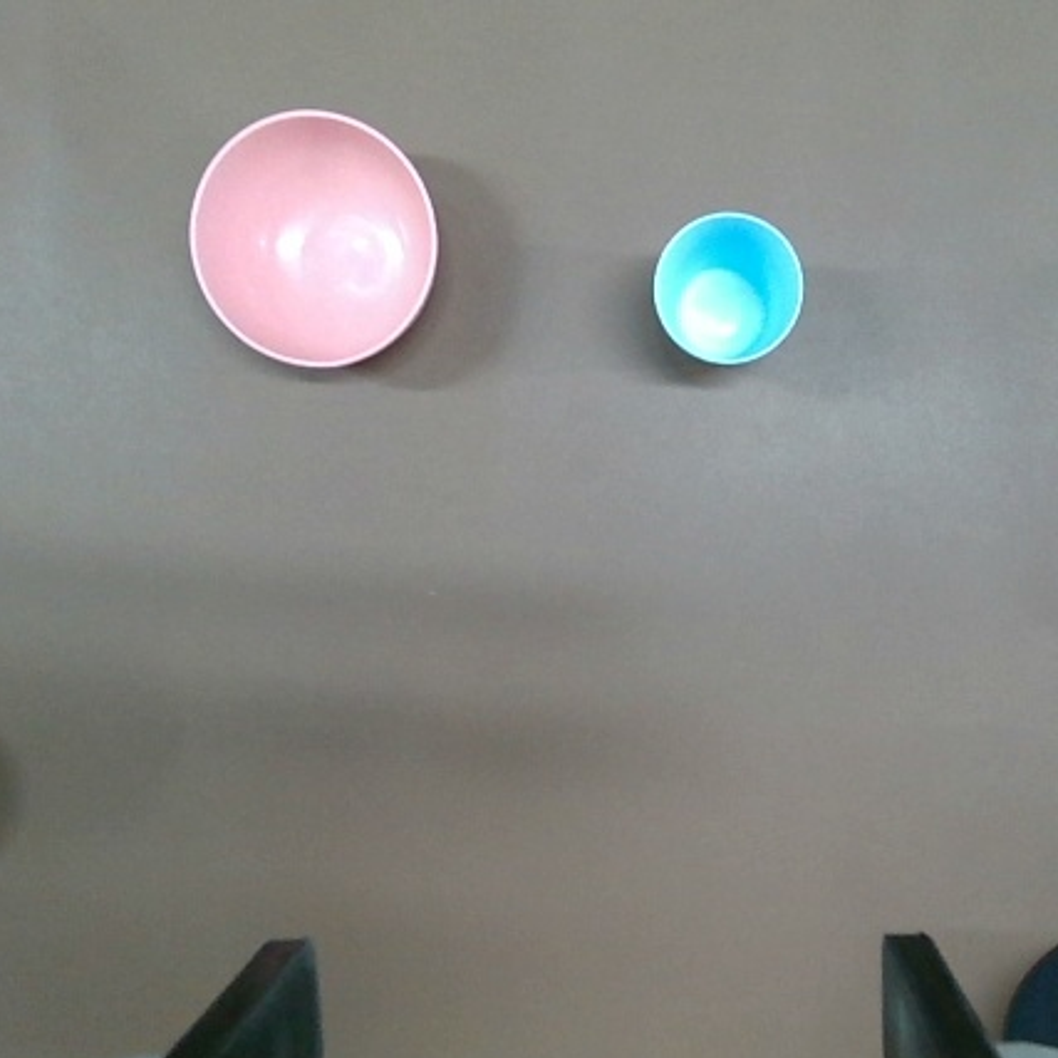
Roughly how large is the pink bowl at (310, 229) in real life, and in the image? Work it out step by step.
True size ≈ 13.6 cm
Edges: (314, 112), (314, 365)
Size in pixels = 365 − 112 = 253 px
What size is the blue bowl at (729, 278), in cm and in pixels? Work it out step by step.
True size ≈ 8.3 cm
Edges: (728, 214), (728, 362)
Size in pixels = 362 − 214 = 148 px
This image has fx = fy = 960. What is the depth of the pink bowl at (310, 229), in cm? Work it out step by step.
Depth = focal length × true size / size in pixels = 960 × 13.6 / 253 = 51.6 cm
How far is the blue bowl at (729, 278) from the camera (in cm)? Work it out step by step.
Depth = focal length × true size / size in pixels = 960 × 8.3 / 148 = 53.8 cm
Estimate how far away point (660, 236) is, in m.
0.560
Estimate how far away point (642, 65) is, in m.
0.547
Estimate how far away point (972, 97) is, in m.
0.547
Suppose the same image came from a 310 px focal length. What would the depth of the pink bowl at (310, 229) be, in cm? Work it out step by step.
Depth = focal length × true size / size in pixels = 310 × 13.6 / 253 = 16.7 cm
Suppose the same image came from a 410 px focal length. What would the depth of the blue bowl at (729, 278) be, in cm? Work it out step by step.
Depth = focal length × true size / size in pixels = 410 × 8.3 / 148 = 23.0 cm
